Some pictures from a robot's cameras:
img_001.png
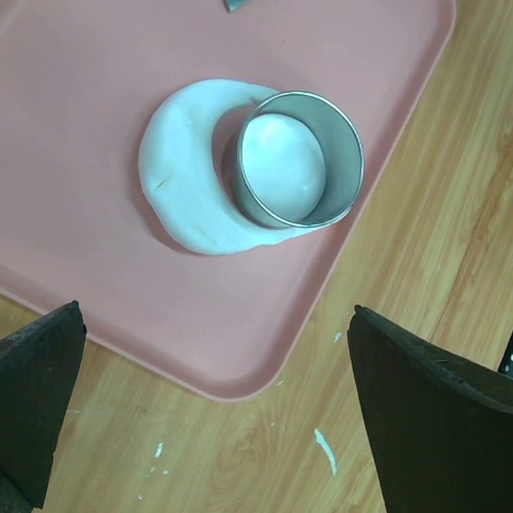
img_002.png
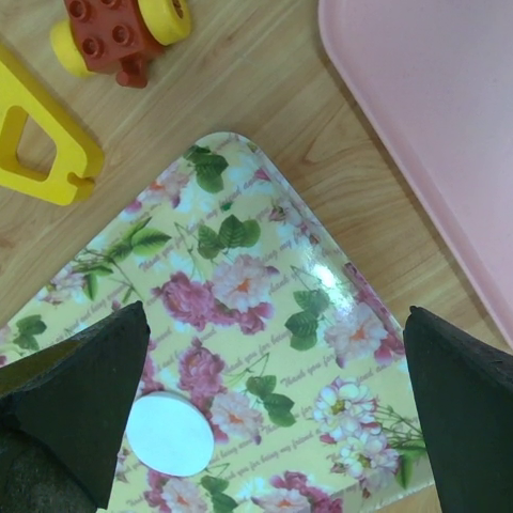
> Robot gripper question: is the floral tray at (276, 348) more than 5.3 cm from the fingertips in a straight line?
Yes.
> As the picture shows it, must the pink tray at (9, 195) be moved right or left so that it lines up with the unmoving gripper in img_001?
Right.
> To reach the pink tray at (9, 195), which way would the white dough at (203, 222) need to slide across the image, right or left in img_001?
Left.
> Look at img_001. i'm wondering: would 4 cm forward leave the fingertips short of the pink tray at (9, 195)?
Yes.
